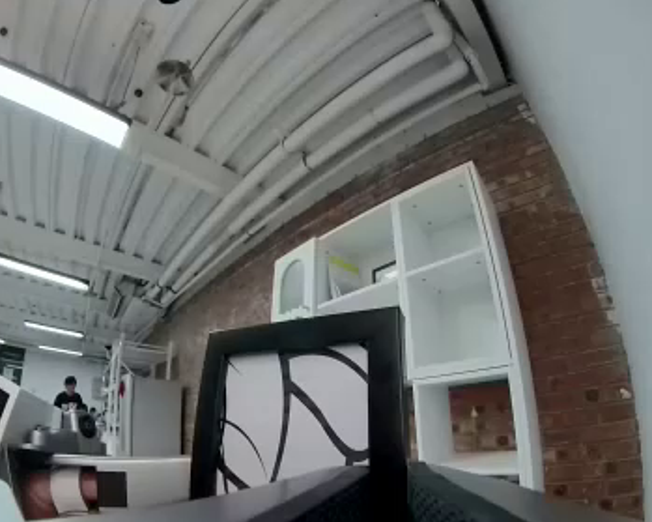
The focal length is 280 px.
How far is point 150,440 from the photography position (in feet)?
7.189

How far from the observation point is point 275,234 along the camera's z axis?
7.505ft

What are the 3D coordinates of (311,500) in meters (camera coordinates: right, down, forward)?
(-0.008, 0.069, 0.066)

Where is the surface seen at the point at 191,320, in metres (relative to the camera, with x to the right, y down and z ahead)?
(-1.516, 0.613, 3.080)

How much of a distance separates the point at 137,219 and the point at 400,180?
8.440 feet

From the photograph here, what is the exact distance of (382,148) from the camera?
65.11 inches

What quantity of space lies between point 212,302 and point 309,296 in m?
1.970

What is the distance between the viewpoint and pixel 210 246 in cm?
247.0

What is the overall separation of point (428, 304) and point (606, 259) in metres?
0.609

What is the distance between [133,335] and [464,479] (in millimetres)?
5287

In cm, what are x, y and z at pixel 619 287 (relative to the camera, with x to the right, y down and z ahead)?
(81.8, 3.0, 54.0)

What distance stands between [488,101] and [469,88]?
19.4 cm

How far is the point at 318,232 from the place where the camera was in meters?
1.863

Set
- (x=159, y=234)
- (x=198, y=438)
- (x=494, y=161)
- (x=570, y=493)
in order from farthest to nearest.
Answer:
1. (x=159, y=234)
2. (x=494, y=161)
3. (x=570, y=493)
4. (x=198, y=438)

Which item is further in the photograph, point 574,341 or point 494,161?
point 494,161

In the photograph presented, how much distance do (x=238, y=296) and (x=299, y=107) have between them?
149.4 centimetres

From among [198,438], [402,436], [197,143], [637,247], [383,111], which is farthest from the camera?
[197,143]

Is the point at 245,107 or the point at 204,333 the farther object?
the point at 204,333

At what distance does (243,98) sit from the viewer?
175.7 cm

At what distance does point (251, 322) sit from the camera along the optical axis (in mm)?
2091

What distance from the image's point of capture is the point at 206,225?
220.6 centimetres

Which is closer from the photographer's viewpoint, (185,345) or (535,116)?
(535,116)

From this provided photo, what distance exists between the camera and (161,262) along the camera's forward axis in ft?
11.281
